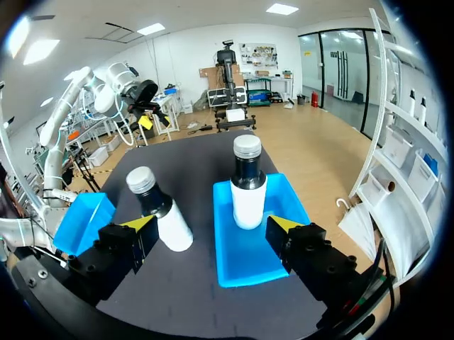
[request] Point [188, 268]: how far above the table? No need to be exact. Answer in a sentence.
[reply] Its height is 0 mm.
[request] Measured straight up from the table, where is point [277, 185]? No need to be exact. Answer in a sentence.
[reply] Its height is 46 mm.
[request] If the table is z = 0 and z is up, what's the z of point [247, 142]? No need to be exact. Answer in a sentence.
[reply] Its height is 203 mm.
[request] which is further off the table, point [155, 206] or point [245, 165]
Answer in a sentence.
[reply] Point [245, 165] is higher.
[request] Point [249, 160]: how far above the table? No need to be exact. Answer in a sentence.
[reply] It's 181 mm up.
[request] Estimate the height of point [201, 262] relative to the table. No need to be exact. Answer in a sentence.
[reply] It's 0 mm up.
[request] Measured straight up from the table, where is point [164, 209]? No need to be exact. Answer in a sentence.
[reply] It's 134 mm up.
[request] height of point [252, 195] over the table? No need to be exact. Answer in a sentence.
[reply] Its height is 118 mm.
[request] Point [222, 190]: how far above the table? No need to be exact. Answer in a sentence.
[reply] Its height is 53 mm.
